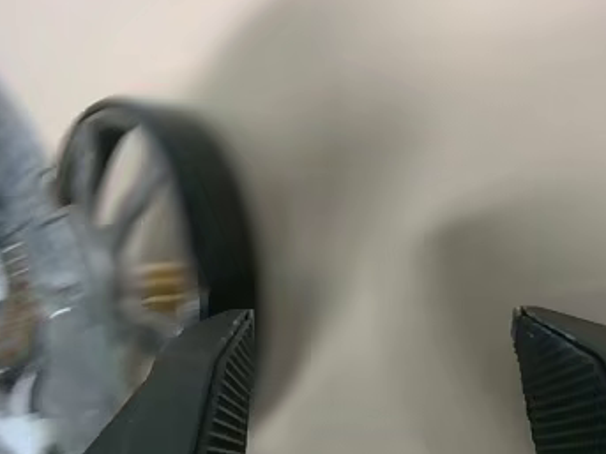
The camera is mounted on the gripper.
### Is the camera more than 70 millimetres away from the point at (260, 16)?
Yes

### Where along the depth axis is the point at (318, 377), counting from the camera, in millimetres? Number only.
131

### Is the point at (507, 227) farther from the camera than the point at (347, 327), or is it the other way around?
point at (347, 327)

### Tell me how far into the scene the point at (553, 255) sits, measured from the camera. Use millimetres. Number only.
100

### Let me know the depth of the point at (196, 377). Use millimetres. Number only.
79

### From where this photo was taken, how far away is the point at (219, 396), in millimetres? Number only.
75

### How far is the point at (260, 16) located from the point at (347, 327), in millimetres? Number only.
83

